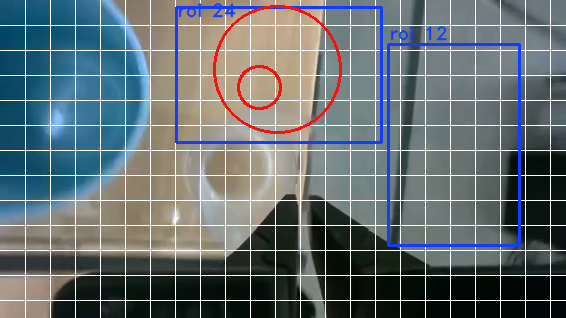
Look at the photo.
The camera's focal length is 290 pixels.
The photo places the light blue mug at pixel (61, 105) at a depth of 6.5 inches.
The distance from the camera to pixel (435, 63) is 63.5 inches.
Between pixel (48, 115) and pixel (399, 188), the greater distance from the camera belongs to pixel (399, 188).
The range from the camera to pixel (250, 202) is 8.6 inches.
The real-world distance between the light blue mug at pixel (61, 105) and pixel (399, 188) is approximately 62.1 inches.
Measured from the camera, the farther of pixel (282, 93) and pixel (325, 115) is pixel (325, 115).
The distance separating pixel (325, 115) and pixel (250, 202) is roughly 44.8 inches.
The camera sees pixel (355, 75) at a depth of 54.2 inches.
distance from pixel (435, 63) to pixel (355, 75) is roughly 23.1 inches
